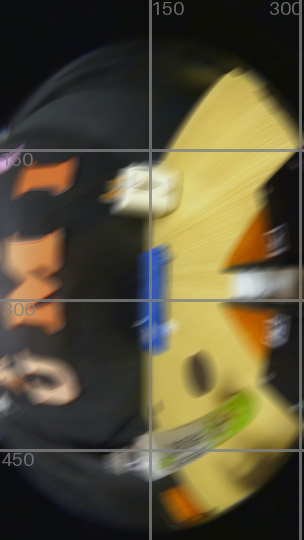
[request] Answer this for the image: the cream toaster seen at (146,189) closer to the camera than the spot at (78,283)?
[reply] Yes
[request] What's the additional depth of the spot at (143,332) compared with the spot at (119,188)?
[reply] The spot at (143,332) is farther from the camera than the spot at (119,188) by 5.6 in.
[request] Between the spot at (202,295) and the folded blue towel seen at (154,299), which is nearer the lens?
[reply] From the camera's viewpoint, the closer of the folded blue towel seen at (154,299) and the spot at (202,295) is the spot at (202,295).
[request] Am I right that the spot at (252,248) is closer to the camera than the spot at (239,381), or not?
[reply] Yes
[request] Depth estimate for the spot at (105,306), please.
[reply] The distance between the camera and the spot at (105,306) comes out to 23.8 in.
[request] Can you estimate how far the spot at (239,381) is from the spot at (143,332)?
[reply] The spot at (143,332) and the spot at (239,381) sit about 21.8 in from each other.
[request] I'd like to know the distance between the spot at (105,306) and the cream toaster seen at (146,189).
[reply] The vector from the spot at (105,306) to the cream toaster seen at (146,189) has a length of 17.6 in.
